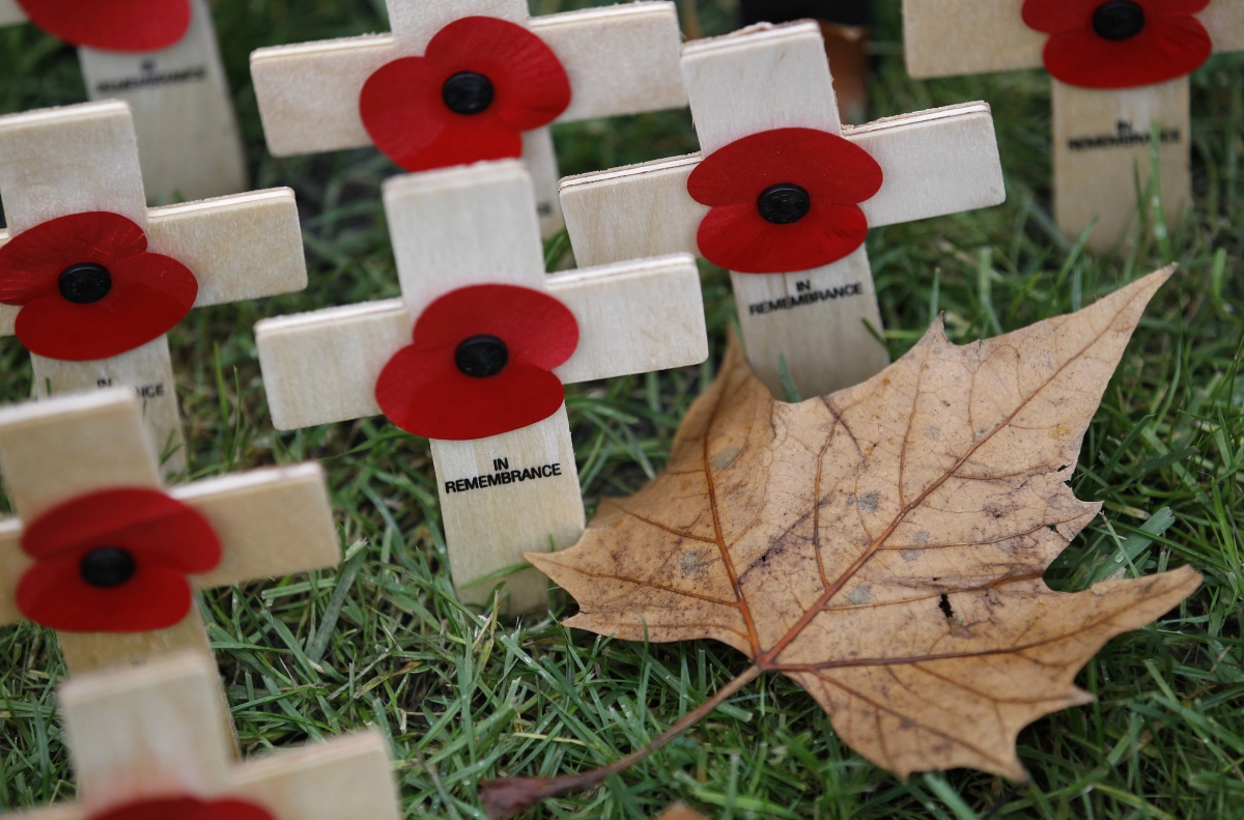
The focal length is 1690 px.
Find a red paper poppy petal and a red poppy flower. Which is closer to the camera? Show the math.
Red paper poppy petal: pixel (125, 530), depth ≈ 23.8 cm
Red poppy flower: pixel (465, 94), depth ≈ 30.3 cm
Comparison: 23.8 < 30.3
Closer to the camera: red paper poppy petal
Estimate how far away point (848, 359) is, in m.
0.30
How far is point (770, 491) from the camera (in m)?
0.27
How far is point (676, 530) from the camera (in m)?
0.27
